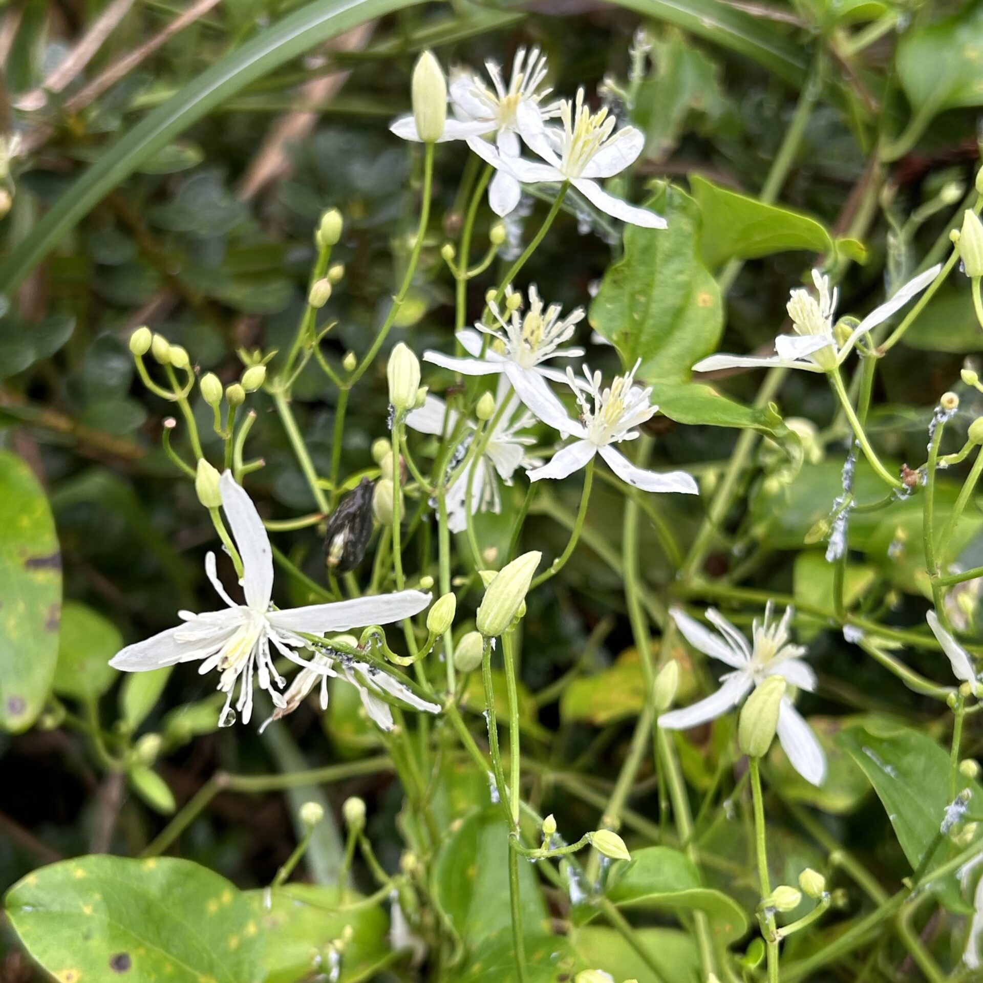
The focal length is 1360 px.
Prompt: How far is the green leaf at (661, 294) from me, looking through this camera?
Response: approx. 6.1 inches

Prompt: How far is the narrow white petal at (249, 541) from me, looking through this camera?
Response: approx. 5.0 inches

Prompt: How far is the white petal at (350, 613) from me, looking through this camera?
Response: approx. 4.9 inches

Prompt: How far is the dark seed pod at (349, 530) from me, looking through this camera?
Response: approx. 5.6 inches

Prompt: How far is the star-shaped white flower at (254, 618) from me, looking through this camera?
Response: approx. 5.2 inches

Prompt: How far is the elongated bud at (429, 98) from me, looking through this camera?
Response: approx. 5.6 inches

